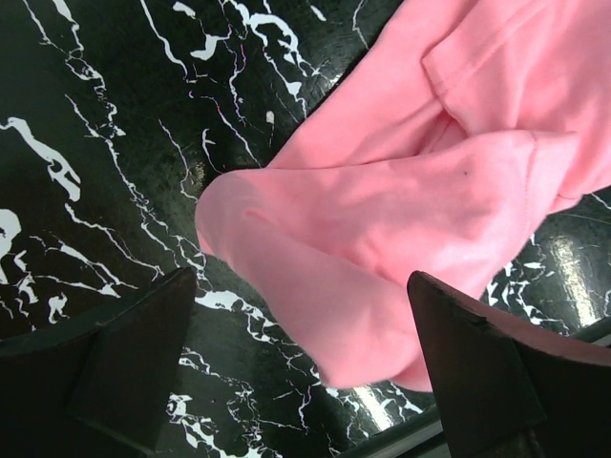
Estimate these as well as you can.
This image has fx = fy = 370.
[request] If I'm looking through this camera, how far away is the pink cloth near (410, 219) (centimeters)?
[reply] 18.9 centimeters
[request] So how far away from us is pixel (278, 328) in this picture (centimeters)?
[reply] 26.0 centimeters
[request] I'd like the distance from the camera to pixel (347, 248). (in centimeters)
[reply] 18.5 centimeters
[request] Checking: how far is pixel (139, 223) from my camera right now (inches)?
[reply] 8.9 inches
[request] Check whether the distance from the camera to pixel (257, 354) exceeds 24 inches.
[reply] no
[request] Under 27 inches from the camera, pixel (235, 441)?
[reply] yes
